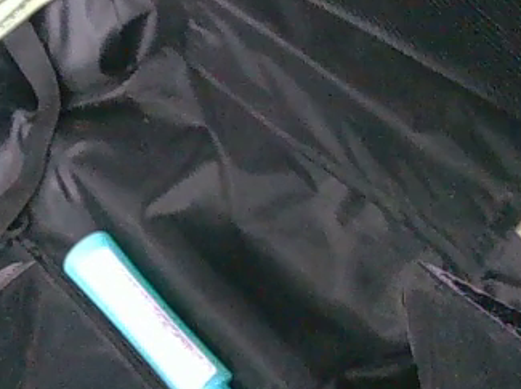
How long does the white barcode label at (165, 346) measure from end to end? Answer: 12 centimeters.
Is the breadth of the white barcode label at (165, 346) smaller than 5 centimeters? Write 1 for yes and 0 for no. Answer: 1
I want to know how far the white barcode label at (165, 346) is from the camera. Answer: 39 centimeters.
